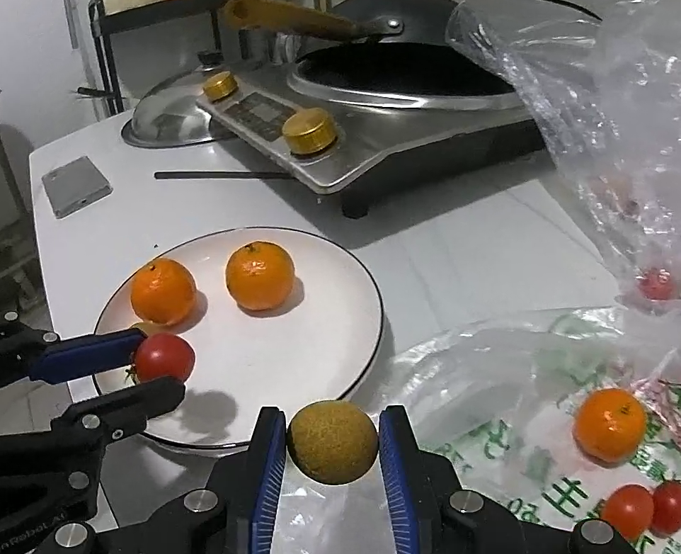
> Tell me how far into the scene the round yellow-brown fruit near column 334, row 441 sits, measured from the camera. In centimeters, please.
11.1 centimeters
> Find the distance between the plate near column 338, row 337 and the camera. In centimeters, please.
25.7 centimeters
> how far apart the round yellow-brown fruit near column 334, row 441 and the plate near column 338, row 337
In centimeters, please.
14.7 centimeters
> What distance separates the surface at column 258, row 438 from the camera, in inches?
4.0 inches
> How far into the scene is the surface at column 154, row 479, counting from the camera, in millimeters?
196 millimeters
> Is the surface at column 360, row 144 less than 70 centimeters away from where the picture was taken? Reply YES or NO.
YES
